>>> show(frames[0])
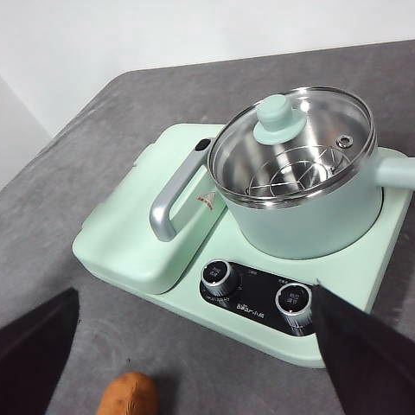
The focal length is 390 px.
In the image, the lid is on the right.
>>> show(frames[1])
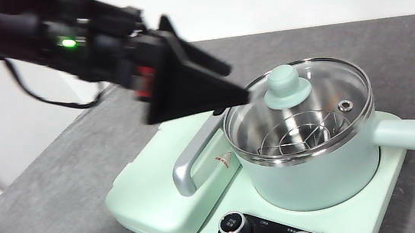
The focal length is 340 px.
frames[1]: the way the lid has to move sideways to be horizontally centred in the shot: left.
